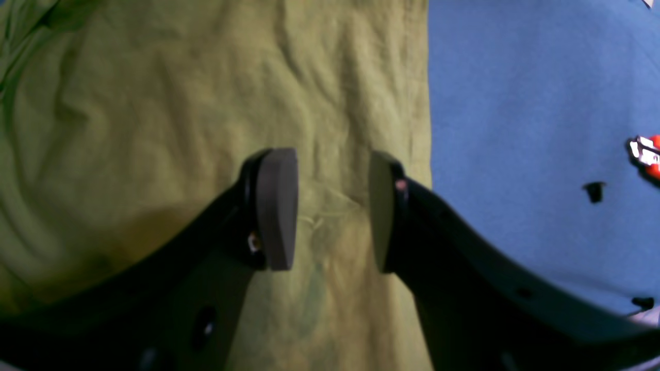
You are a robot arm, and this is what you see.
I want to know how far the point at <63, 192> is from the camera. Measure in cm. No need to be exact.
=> The point at <63, 192> sits about 19 cm away.
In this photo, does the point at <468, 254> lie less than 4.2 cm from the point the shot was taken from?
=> No
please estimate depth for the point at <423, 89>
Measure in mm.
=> Close to 211 mm.
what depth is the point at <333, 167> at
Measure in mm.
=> Approximately 203 mm.
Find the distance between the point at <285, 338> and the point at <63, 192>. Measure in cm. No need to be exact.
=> Straight line: 18 cm.
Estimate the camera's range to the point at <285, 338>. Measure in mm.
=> About 186 mm from the camera.
